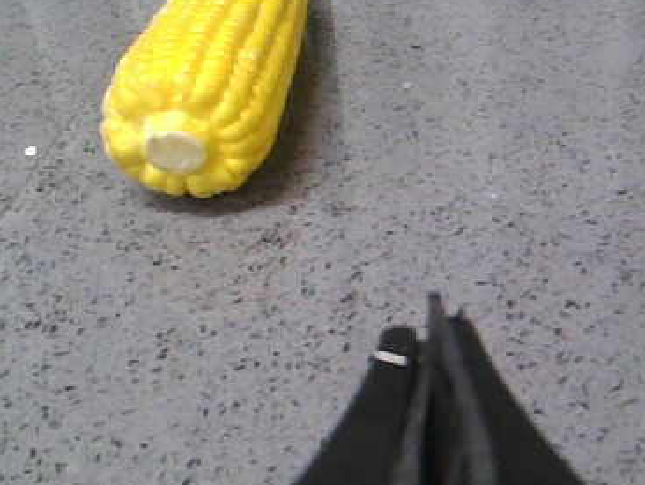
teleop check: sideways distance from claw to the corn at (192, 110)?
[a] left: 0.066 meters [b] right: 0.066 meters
[a]
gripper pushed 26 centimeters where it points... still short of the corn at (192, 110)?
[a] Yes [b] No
[b]
